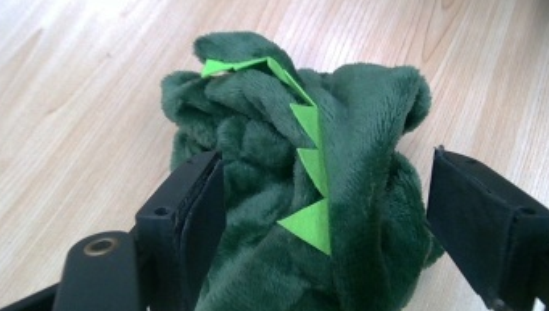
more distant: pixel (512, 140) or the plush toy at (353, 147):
pixel (512, 140)
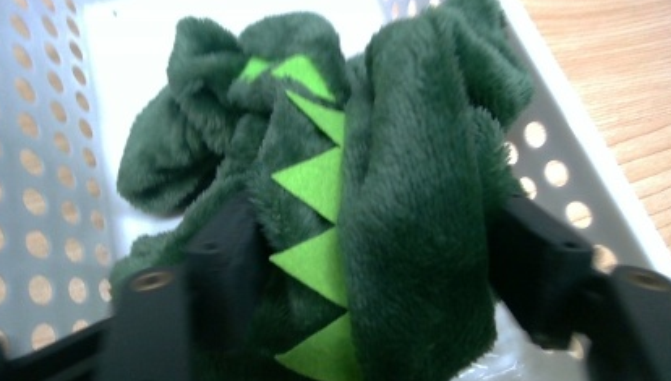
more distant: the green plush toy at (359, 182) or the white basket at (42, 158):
white basket
